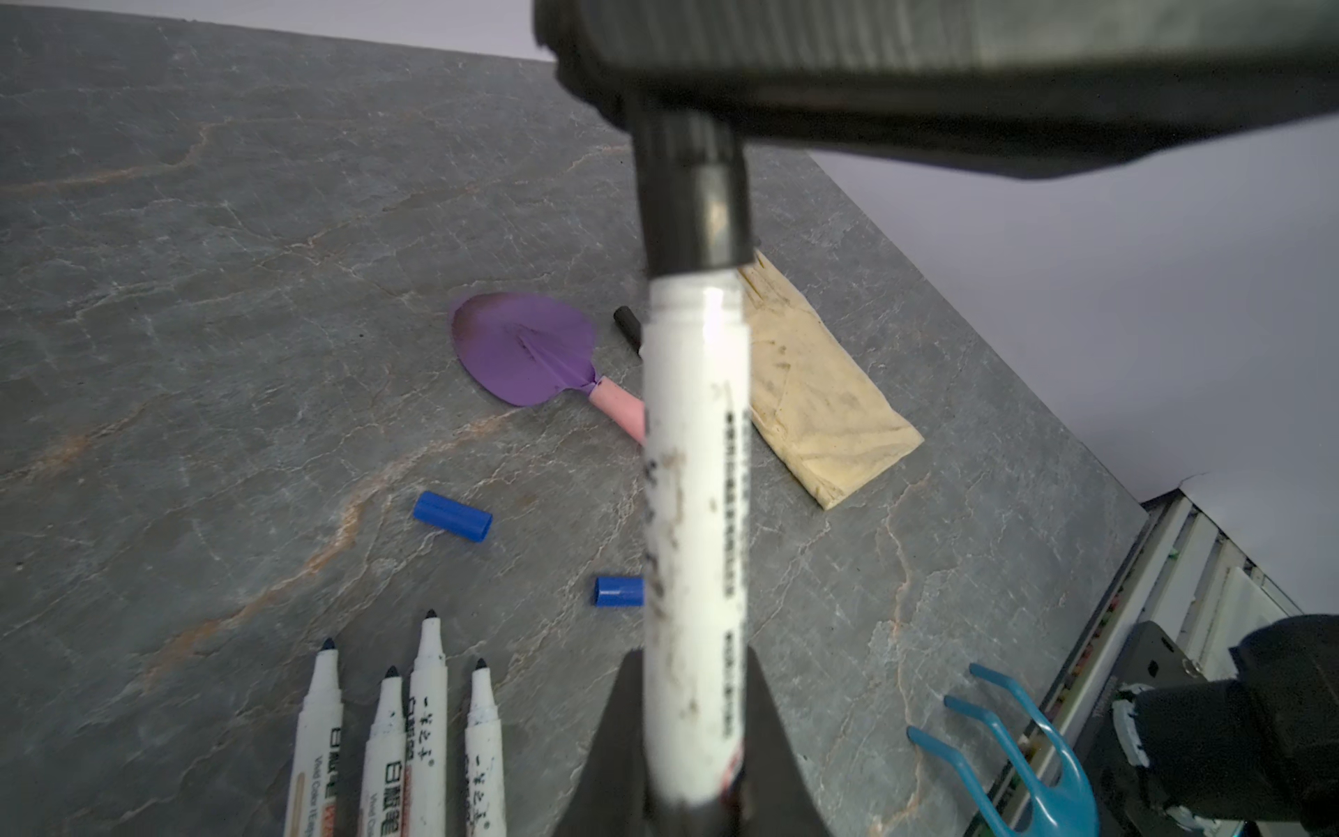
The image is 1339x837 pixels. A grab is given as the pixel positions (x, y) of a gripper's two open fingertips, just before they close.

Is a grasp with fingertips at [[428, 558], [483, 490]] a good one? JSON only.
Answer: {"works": true}

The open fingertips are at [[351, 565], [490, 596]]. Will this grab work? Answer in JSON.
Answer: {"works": false, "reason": "misses"}

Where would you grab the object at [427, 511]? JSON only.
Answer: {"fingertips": [[434, 556], [471, 490]]}

